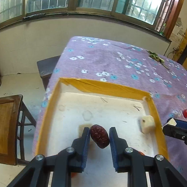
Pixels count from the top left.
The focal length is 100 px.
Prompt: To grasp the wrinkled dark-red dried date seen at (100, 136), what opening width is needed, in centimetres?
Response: 1.9 centimetres

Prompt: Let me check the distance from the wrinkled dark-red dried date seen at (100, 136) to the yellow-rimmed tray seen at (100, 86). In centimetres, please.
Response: 14.2 centimetres

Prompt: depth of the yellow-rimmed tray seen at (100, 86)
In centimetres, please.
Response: 23.3 centimetres

